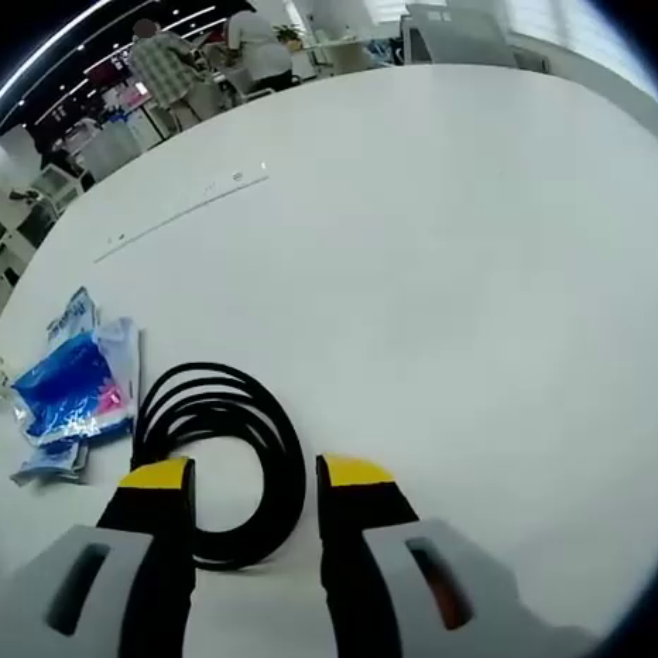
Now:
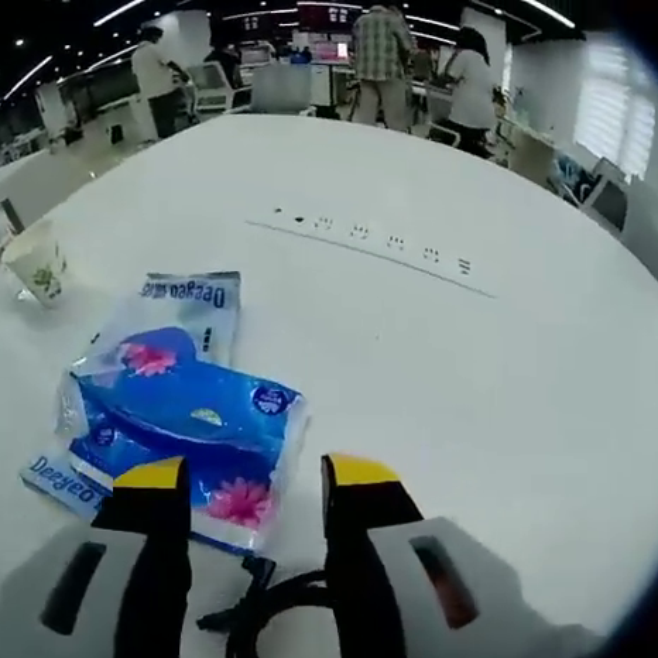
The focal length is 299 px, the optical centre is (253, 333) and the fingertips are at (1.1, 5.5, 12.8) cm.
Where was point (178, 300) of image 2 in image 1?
[65, 326]
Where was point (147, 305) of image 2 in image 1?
[51, 343]
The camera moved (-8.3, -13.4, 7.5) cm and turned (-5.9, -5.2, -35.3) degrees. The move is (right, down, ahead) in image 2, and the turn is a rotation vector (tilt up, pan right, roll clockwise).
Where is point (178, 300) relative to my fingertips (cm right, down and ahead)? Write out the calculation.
In image 1: (65, 326)
Lens distortion: too large to triangulate
Estimated depth ≈ 24.7 cm
Right of the camera ≈ -6.4 cm
Down from the camera ≈ -2.8 cm
Offset = (right, down, depth) − fingertips = (-6.4, -2.8, 24.7) − (1.1, 5.5, 12.8) = (-7.5, -8.3, 11.9) cm
Would the fingertips close on that exact spot? no
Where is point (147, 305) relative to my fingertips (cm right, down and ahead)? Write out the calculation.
In image 1: (51, 343)
Lens distortion: too large to triangulate
Estimated depth ≈ 25.1 cm
Right of the camera ≈ -9.4 cm
Down from the camera ≈ -2.4 cm
Offset = (right, down, depth) − fingertips = (-9.4, -2.4, 25.1) − (1.1, 5.5, 12.8) = (-10.5, -7.9, 12.3) cm
Would the fingertips close on that exact spot? no
